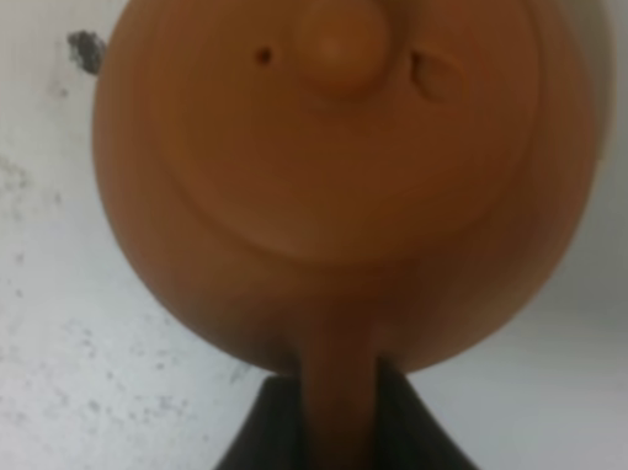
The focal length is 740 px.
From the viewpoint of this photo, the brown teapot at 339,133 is 14 cm away.
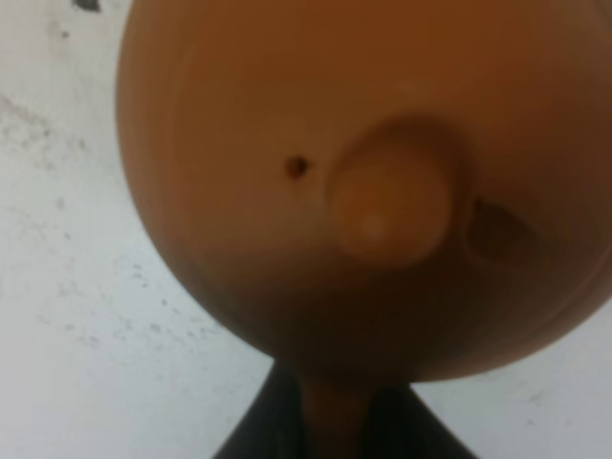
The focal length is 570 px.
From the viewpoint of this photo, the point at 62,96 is 14 cm away.
